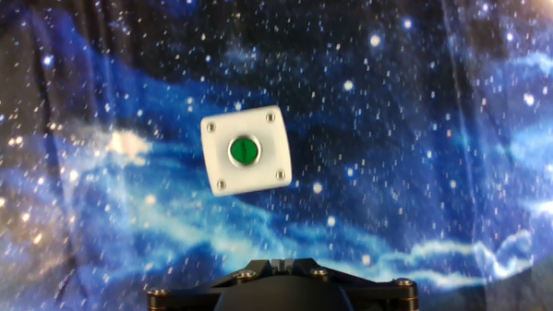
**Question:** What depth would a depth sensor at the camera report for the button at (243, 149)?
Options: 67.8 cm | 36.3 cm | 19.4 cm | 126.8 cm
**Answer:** 36.3 cm

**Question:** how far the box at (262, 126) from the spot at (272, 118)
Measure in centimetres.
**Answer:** 1.2 cm

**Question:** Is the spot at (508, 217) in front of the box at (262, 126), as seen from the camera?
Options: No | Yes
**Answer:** No

